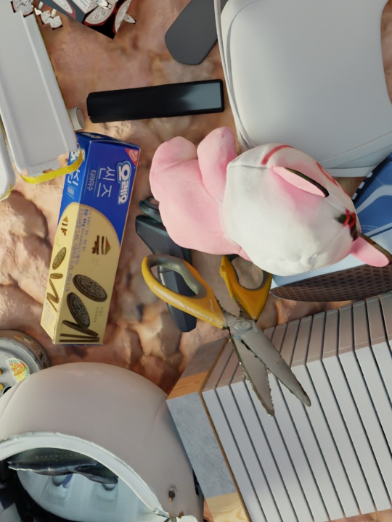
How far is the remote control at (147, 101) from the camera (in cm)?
65.2
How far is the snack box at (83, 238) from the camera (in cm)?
66.1
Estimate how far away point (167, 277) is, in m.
0.647
